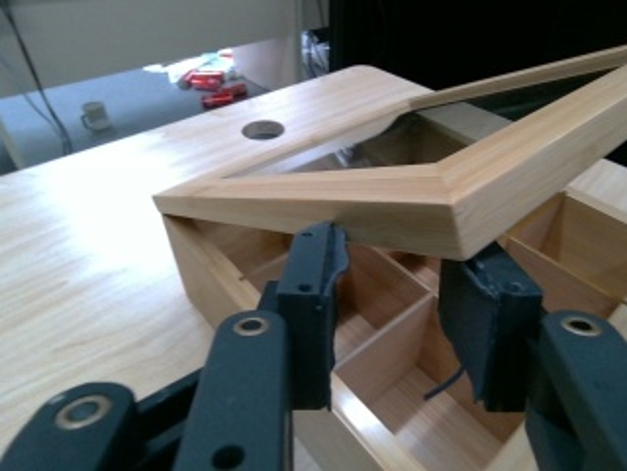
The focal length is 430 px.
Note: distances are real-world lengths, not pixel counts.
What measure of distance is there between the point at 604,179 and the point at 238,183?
1.292ft

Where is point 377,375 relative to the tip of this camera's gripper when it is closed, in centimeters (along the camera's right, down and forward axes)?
(1.4, 6.7, 11.1)

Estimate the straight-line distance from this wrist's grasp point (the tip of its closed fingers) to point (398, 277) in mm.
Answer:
121

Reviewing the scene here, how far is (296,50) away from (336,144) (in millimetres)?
1817

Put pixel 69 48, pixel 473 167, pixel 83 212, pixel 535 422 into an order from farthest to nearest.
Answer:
pixel 69 48 > pixel 83 212 > pixel 473 167 > pixel 535 422

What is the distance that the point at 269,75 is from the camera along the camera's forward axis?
7.182 ft

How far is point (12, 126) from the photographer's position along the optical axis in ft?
6.251

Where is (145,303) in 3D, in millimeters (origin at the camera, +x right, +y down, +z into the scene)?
(-118, 48, 313)

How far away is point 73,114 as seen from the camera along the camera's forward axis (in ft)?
6.697

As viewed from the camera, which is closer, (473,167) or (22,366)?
(473,167)

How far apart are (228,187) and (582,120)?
0.496 ft

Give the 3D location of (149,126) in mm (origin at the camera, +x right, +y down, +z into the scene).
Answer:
(-720, -483, 1958)

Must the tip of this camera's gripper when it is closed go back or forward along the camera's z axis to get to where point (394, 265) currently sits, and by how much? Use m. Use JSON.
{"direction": "forward", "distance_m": 0.115}

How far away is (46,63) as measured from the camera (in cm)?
142.4

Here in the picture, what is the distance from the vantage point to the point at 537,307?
69 millimetres

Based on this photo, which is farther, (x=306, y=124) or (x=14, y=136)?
(x=14, y=136)

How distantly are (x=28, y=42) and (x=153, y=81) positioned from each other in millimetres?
1019

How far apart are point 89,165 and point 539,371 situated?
1.577 ft

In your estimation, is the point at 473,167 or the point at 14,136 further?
the point at 14,136

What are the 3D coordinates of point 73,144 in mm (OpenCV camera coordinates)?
(-982, -376, 1840)

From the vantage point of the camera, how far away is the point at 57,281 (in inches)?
13.04

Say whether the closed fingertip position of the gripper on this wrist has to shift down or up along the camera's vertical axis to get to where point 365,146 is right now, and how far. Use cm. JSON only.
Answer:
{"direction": "up", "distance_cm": 7.8}

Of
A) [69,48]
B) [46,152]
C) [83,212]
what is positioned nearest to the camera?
[83,212]

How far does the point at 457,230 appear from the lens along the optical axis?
0.082m

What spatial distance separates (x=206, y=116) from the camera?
535mm

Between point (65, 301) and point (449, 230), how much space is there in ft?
1.024

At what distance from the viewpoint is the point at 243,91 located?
2231mm
